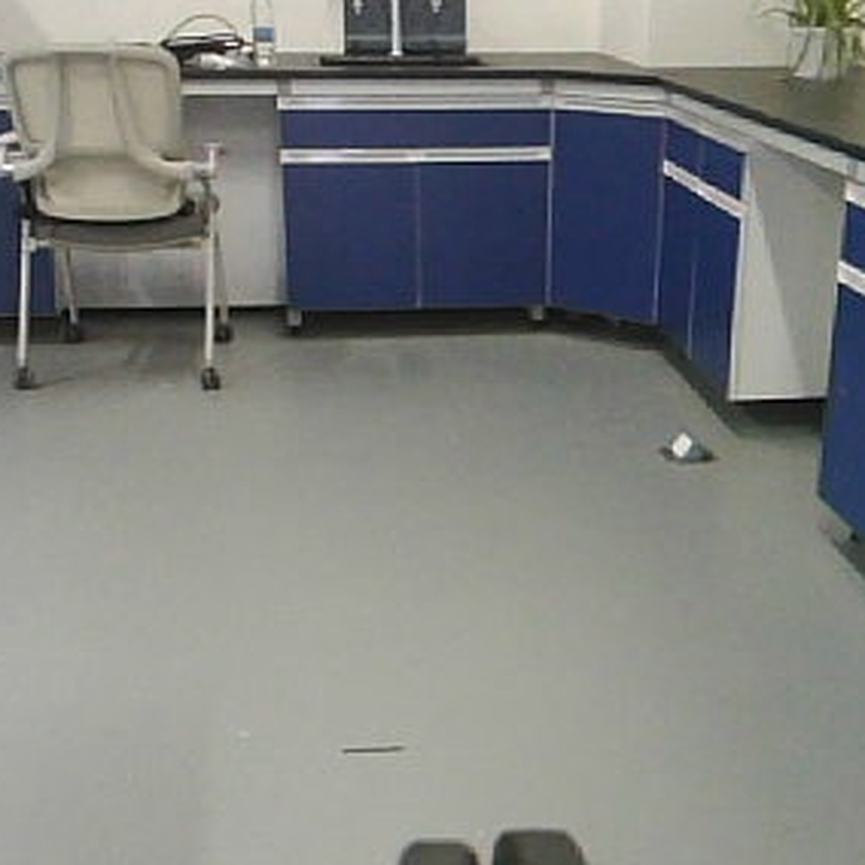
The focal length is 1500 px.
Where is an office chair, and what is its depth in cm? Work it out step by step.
Position in the image: (114, 184)
Opposite edges: (20, 226), (218, 212)
Apparent size = √((218 - 20)² + (226 - 212)²) = 198 px
True size ≈ 50.2 cm
Depth = focal length × true size / apparent size = 1500 × 50.2 / 198 = 380.3 cm
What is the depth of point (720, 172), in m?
3.60
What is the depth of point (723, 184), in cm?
357.4
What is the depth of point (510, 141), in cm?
434.4
